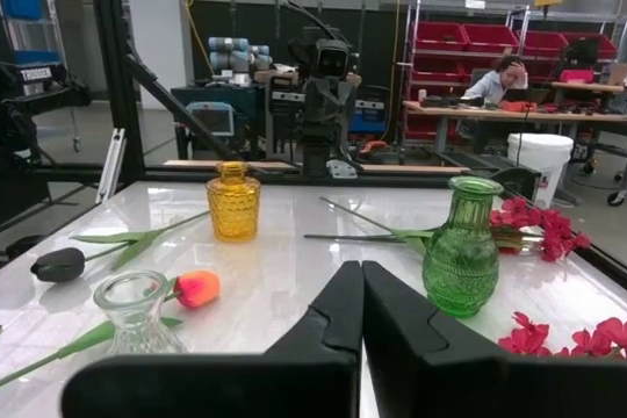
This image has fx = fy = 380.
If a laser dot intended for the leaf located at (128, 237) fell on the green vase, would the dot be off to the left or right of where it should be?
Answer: right
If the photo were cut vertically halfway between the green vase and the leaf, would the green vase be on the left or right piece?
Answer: right
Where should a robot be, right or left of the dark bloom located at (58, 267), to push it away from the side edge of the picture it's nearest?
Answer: left
